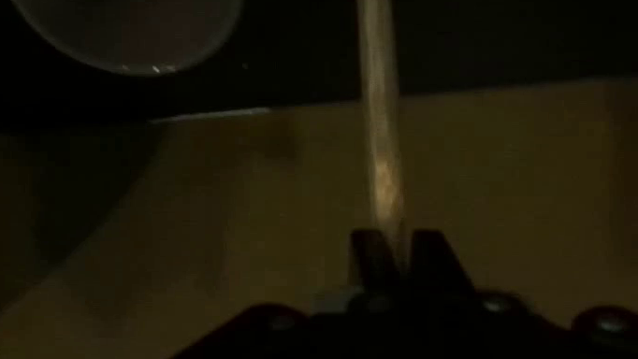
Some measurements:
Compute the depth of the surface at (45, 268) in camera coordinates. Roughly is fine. 0.54 meters
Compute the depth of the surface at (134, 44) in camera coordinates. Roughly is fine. 0.32 meters
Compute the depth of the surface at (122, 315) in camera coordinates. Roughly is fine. 0.52 meters
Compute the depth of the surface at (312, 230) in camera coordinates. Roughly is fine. 0.53 meters
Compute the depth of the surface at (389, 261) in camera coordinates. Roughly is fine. 0.15 meters
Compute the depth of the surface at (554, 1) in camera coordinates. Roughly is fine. 0.51 meters
